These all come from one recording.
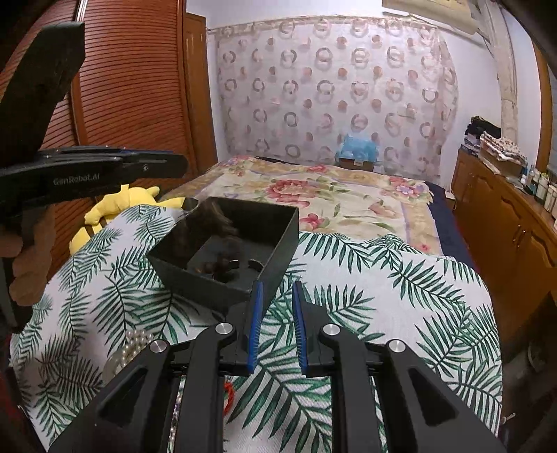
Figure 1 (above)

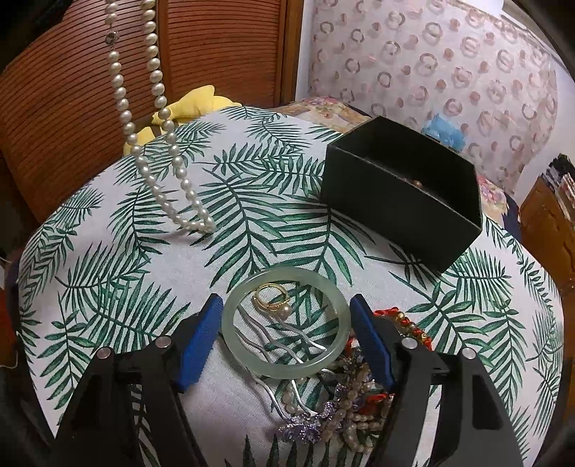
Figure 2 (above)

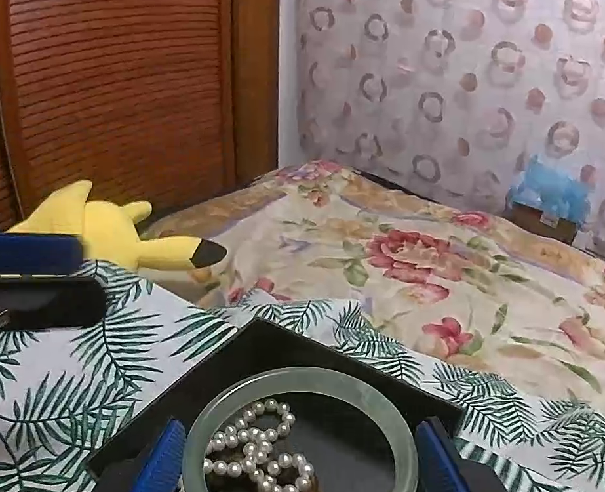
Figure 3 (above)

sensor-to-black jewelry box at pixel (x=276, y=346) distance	9 inches.
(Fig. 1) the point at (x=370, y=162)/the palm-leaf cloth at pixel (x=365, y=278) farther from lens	The point at (x=370, y=162).
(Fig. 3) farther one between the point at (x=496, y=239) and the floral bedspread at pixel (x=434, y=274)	The point at (x=496, y=239).
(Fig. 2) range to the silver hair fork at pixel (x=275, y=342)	5 inches.
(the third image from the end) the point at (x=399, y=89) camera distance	50 inches.
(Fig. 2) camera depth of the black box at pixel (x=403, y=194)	5 inches.
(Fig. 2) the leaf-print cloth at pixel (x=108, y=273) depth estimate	5 inches.
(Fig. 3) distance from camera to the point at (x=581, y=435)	15 inches.
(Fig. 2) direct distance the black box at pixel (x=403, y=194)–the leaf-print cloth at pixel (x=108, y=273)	9 inches.
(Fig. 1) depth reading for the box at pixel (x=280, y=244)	8 inches.
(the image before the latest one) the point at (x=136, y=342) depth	4 inches.
